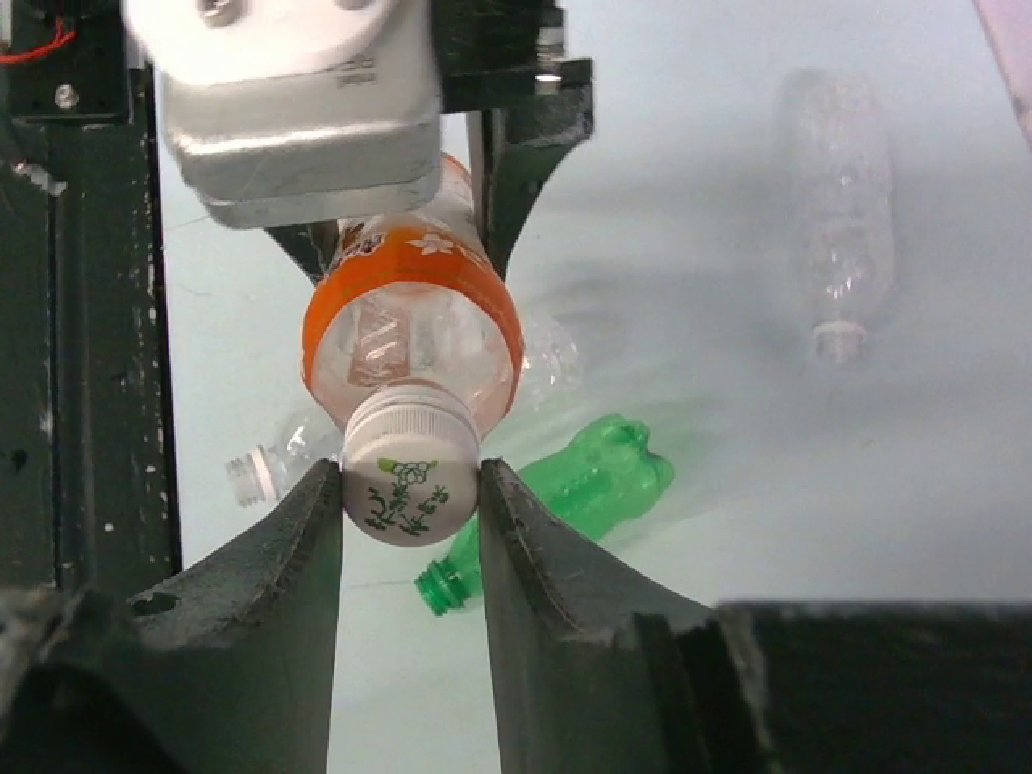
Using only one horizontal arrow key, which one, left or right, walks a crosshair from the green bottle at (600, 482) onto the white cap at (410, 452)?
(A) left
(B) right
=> A
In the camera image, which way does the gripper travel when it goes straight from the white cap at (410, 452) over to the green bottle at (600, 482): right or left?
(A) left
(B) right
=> B
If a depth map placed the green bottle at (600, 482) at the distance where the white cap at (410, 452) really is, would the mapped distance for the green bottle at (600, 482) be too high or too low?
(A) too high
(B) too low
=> B
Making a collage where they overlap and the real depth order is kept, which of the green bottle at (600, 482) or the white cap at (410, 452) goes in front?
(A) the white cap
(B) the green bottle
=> A
